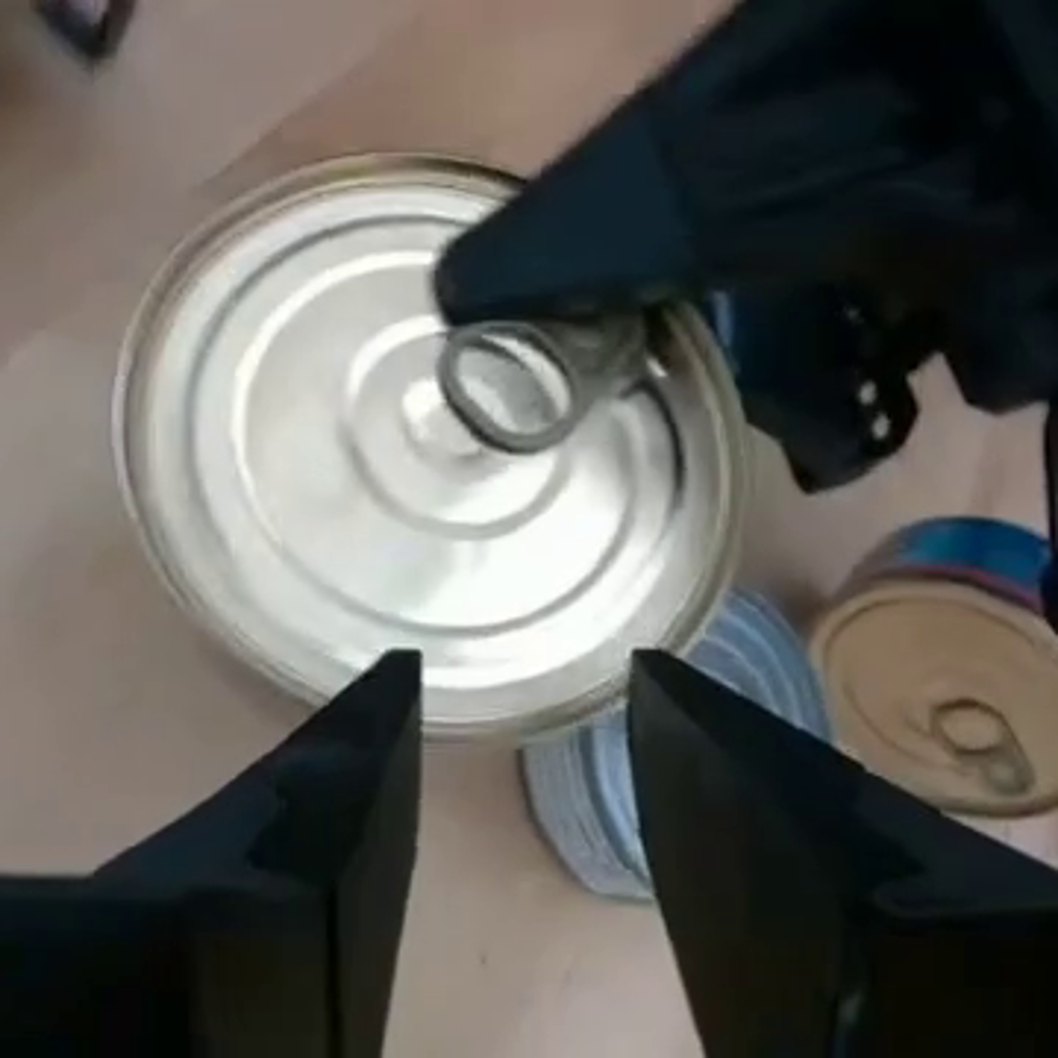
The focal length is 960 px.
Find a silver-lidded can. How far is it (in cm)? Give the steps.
Position in the image: (354, 539)
Endpoints: (165, 267), (687, 643)
Size in pixels = √((687 − 165)² + (643 − 267)²) = 643 px
Real size ≈ 8.8 cm
Distance from the camera = focal length × real size / size in pixels = 960 × 8.8 / 643 = 13.1 cm
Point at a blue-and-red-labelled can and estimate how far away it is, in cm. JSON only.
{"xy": [968, 700], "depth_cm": 27.7}
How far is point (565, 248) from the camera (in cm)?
13.2
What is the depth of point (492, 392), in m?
0.136
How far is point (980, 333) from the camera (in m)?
0.159
